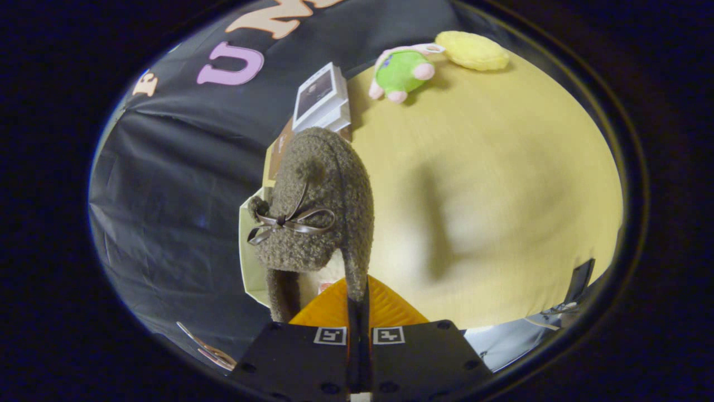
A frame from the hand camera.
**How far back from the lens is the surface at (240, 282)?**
27.9 in

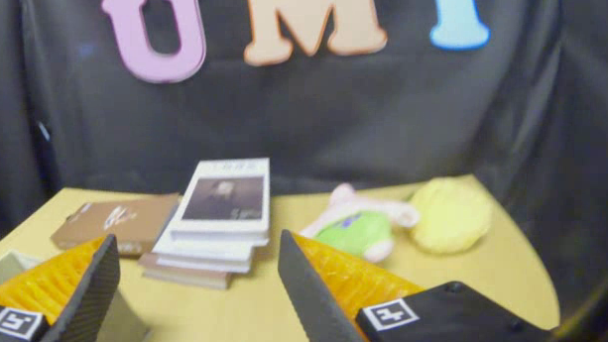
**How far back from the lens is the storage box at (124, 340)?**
12.7 in

